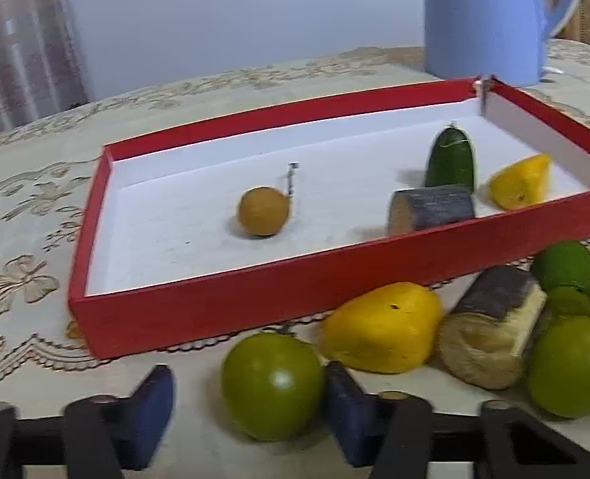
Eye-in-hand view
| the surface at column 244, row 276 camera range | 0.180 m. |
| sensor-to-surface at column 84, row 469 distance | 0.066 m. |
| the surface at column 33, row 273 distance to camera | 0.251 m. |
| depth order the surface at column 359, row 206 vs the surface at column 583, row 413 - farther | The surface at column 359, row 206. |
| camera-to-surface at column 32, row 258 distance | 0.267 m. |
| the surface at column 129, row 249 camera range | 0.261 m. |
